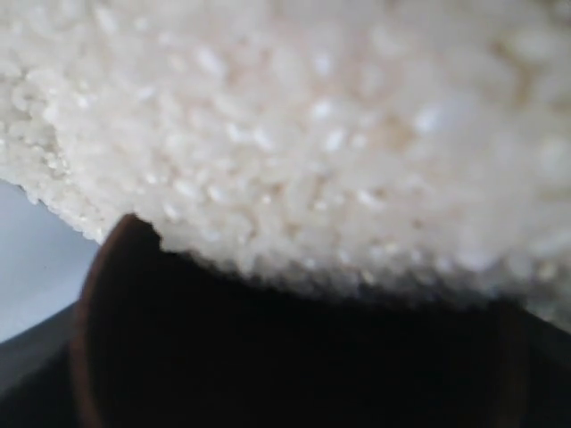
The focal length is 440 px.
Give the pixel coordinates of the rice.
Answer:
[312,134]

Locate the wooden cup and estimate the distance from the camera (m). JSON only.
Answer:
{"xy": [99, 312], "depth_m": 0.075}

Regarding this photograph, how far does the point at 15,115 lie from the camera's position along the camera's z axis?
0.316ft

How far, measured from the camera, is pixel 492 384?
0.070 metres

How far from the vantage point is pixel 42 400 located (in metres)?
0.065

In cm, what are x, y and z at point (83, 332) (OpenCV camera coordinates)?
(-3.2, 2.2, 7.0)

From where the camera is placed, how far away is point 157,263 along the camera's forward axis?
0.091m

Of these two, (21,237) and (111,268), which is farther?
(21,237)

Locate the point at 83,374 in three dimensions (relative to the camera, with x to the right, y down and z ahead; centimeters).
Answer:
(-3.0, 2.7, 6.7)

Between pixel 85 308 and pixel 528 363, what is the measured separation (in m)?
0.070

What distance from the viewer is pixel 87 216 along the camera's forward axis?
0.133 meters

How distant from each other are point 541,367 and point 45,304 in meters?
0.594

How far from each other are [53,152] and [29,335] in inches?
2.09

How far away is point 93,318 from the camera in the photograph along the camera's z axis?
73 millimetres

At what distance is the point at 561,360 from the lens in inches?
2.56

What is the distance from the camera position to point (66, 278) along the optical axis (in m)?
0.560
